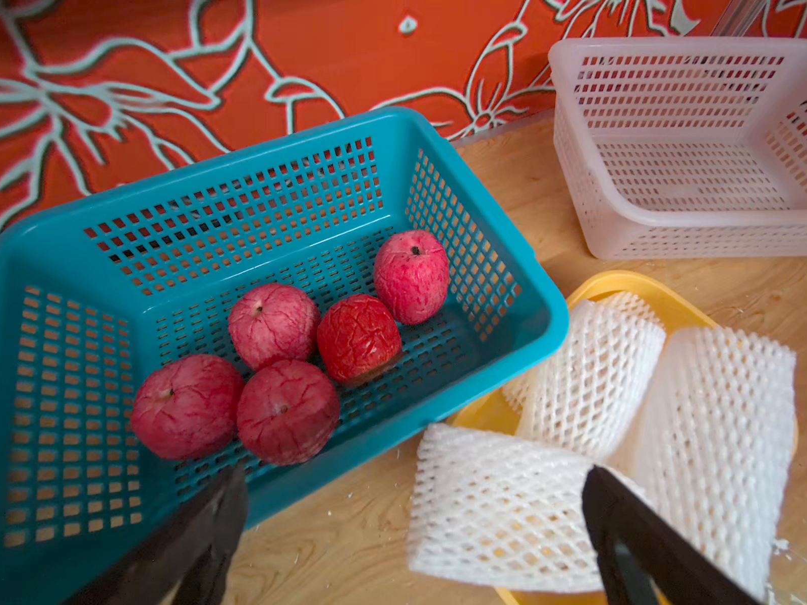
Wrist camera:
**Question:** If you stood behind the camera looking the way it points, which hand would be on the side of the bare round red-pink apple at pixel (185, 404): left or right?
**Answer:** Left

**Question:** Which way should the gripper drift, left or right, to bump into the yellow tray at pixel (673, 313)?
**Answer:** Right

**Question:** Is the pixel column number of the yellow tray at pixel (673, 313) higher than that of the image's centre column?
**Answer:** Yes

